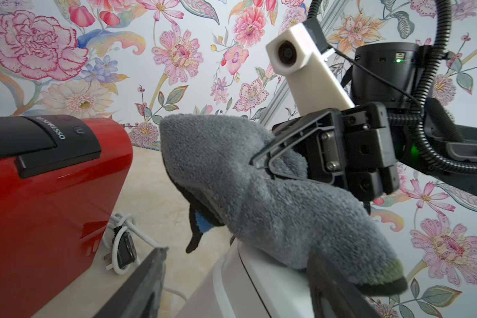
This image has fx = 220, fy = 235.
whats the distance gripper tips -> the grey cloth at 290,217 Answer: 3.7cm
